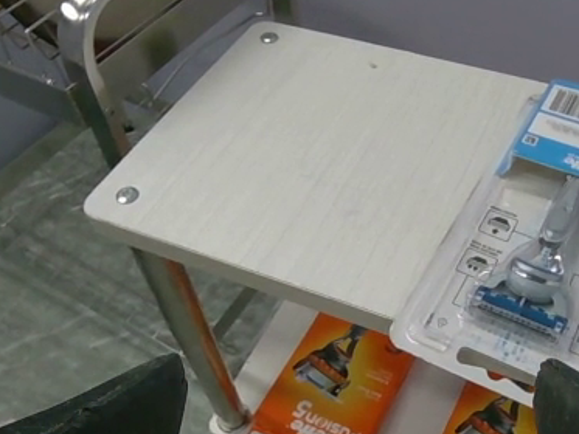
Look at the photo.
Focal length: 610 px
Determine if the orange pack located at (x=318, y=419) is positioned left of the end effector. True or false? True
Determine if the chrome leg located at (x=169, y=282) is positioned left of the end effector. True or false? True
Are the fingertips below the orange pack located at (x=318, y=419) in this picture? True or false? False
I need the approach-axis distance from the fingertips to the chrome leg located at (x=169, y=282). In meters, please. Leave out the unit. 0.162
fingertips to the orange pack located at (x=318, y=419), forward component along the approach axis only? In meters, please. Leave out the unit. 0.175
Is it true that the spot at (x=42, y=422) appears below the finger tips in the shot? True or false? True
